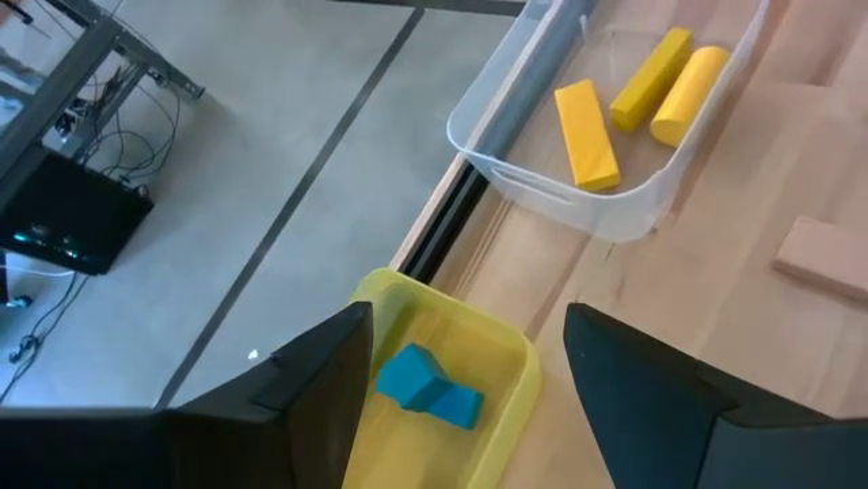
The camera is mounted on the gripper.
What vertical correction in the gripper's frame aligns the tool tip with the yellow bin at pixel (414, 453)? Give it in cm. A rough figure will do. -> Move the gripper 18 cm down.
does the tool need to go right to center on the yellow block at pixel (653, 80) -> Yes.
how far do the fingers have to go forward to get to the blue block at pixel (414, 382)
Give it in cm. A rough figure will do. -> That'd be 13 cm.
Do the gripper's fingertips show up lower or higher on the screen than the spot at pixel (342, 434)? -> In the photo, the gripper's fingertips appear higher than the spot at pixel (342, 434).
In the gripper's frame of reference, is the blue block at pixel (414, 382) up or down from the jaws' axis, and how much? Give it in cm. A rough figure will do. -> The gripper should go 11 cm down.
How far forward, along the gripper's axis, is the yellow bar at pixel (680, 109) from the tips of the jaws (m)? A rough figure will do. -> Still 0.20 m.
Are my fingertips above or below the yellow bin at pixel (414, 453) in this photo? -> In the photo, the fingertips are above the yellow bin at pixel (414, 453).
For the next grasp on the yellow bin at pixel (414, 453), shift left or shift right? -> The yellow bin at pixel (414, 453)? left.
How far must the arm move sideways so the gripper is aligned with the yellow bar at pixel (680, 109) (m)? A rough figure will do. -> I'd say 0.14 m to the right.
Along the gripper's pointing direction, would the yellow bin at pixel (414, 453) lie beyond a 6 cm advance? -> Yes.
